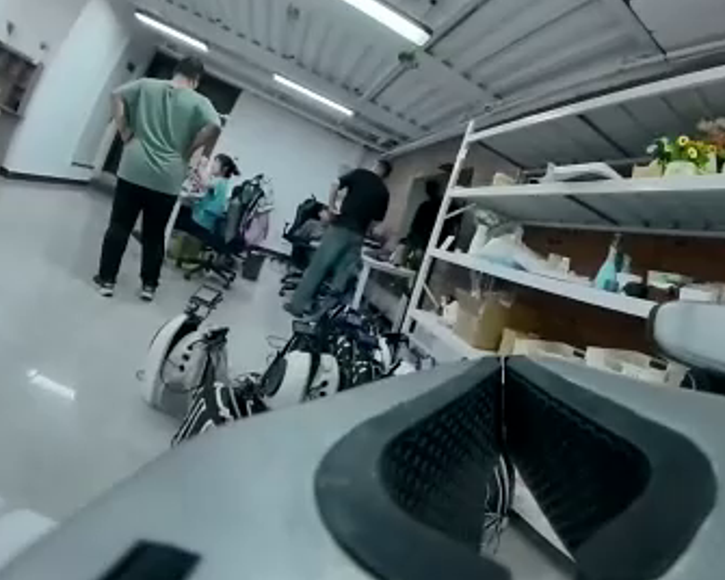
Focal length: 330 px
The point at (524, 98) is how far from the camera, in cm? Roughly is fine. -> 239 centimeters
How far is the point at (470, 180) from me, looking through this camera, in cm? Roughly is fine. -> 224 centimeters
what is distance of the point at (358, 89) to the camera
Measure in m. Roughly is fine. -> 4.36 meters
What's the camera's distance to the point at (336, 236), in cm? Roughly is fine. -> 323 centimeters
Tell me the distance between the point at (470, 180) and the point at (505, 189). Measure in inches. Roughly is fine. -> 31 inches
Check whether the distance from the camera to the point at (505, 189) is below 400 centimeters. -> Yes
